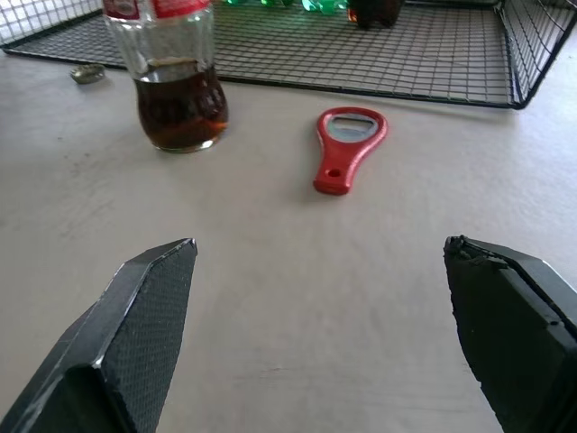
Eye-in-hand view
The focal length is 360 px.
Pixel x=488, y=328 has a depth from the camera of 8 centimeters.
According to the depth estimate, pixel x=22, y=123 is 26 centimeters from the camera.
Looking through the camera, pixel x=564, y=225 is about 16 centimeters away.
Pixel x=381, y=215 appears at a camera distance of 17 centimeters.
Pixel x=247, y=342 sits 13 centimeters from the camera.
